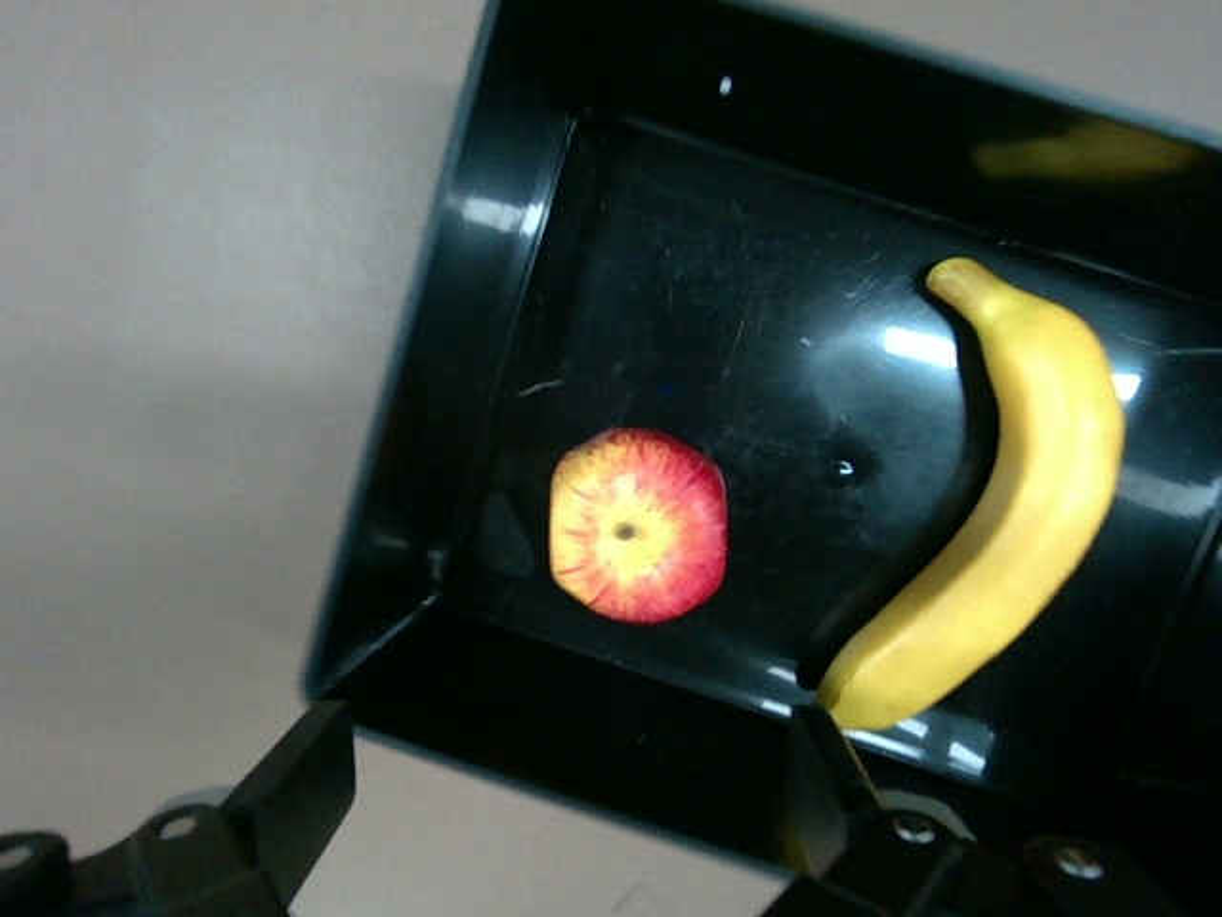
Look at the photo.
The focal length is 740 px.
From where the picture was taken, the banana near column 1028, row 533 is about 270 mm away.
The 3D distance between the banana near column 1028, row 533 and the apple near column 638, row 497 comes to 145 mm.
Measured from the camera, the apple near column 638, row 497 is 251 mm away.
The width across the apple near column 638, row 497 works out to 60 mm.
